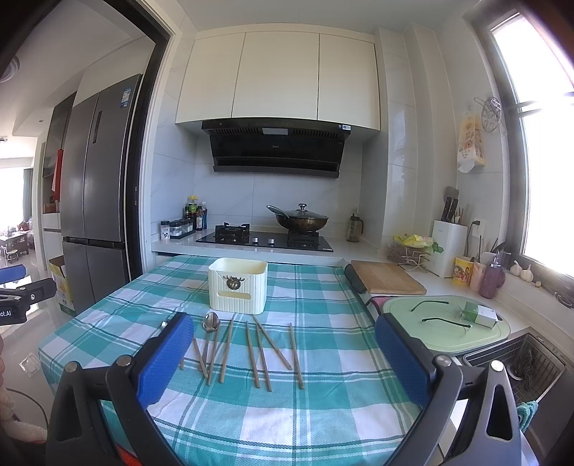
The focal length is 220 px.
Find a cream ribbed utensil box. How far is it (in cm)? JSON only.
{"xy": [238, 282], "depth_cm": 58.2}
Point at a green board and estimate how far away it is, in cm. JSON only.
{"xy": [441, 337], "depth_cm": 36.1}
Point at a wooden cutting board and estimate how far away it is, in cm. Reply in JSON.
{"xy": [381, 279], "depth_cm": 71.8}
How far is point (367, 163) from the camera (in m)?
1.365
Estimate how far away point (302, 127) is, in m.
1.128
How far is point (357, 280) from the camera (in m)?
0.757
